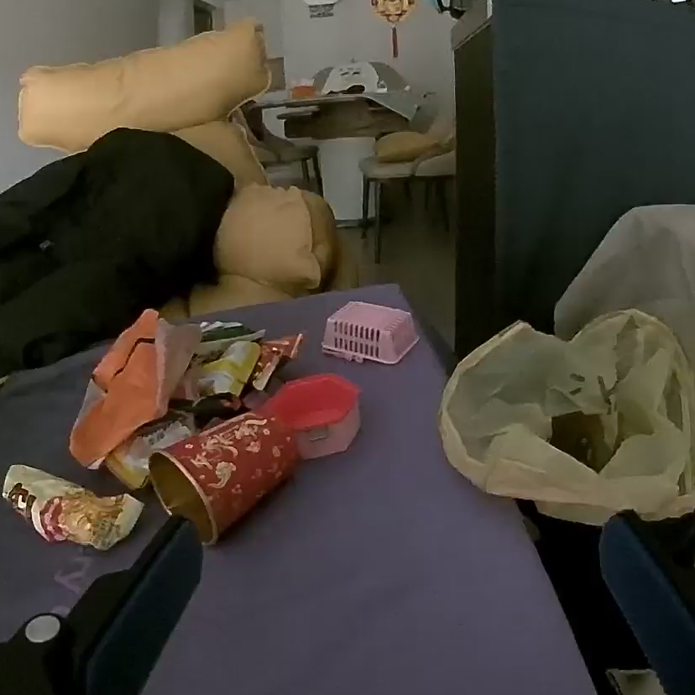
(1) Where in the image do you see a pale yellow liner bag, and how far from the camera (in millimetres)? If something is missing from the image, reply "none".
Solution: (571,417), 397 millimeters
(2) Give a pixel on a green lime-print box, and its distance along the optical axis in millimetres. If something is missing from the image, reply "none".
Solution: none
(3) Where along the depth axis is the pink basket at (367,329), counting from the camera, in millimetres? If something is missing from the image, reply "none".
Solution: The range from the camera to the pink basket at (367,329) is 465 millimeters.
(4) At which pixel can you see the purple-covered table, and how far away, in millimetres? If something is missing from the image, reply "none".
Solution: (337,603), 257 millimeters
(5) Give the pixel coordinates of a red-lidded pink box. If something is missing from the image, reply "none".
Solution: (321,409)
